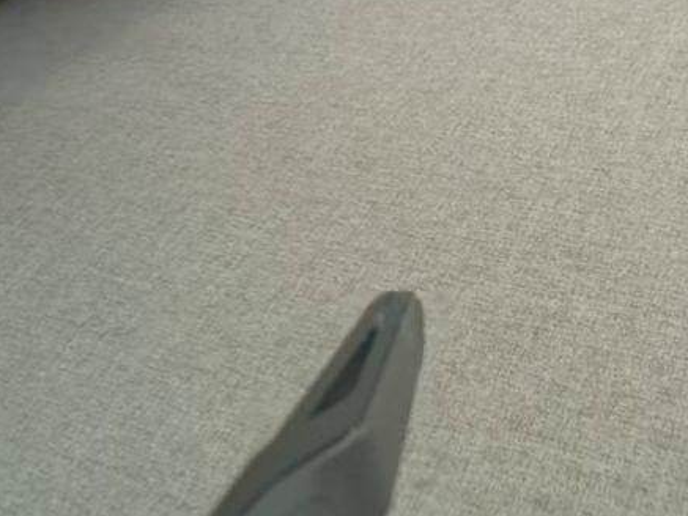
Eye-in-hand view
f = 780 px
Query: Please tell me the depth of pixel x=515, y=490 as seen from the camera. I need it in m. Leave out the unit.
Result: 0.172
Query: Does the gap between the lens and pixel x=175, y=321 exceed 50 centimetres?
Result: nope
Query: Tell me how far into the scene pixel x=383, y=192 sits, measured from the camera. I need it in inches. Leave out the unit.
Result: 10.0
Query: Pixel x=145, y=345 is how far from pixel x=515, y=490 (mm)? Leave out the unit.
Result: 122
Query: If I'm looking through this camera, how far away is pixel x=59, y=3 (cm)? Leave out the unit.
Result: 46.1
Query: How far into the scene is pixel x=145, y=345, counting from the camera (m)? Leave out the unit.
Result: 0.246
